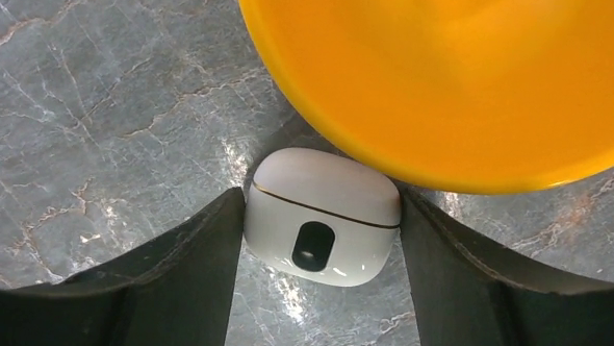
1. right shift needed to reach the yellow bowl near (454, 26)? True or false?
true
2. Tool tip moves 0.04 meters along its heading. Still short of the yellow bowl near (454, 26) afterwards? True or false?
false
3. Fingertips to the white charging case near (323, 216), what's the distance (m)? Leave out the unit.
0.017
